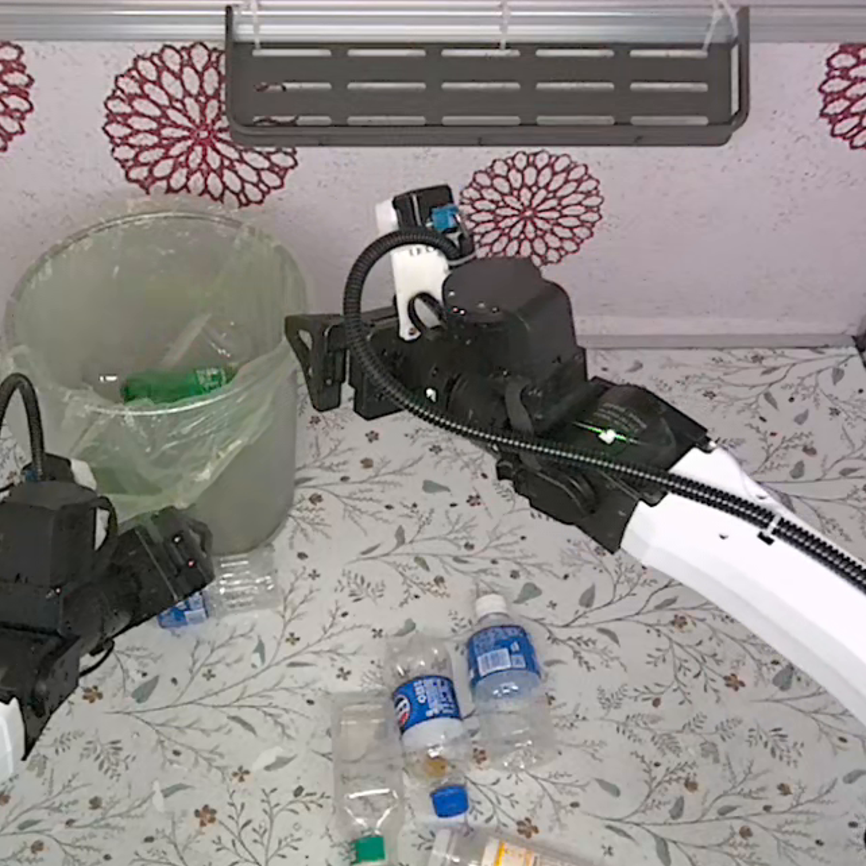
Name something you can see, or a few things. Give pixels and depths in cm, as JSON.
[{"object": "Pocari bottle white cap", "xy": [506, 694], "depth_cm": 87.8}, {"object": "clear bottle green cap", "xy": [360, 730], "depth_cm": 91.4}, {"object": "Pocari bottle blue cap", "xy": [425, 688], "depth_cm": 88.8}]
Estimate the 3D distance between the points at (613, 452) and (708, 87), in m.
0.58
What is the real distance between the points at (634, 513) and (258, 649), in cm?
53.9
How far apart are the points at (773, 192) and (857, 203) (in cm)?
9.8
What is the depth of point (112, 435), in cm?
80.2
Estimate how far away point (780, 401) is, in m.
1.19
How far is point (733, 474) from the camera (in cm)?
52.6
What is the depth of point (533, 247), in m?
1.19
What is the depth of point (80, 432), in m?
0.80
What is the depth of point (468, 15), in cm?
92.8
